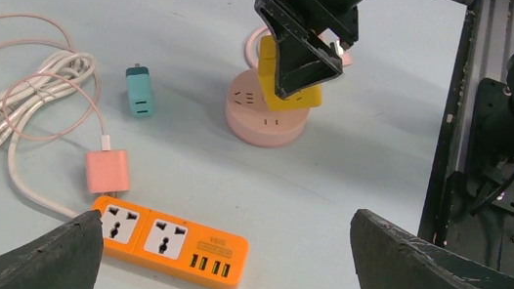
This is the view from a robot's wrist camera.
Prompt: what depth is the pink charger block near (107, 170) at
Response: 16.9 inches

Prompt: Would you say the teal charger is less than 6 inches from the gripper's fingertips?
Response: no

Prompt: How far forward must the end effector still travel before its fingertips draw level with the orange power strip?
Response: 4.9 inches

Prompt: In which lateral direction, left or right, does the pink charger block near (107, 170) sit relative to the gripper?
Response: left

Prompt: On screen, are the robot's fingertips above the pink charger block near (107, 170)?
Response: no

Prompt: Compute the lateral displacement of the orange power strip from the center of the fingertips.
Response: 2.8 inches to the left

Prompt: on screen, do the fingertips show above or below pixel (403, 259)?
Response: above

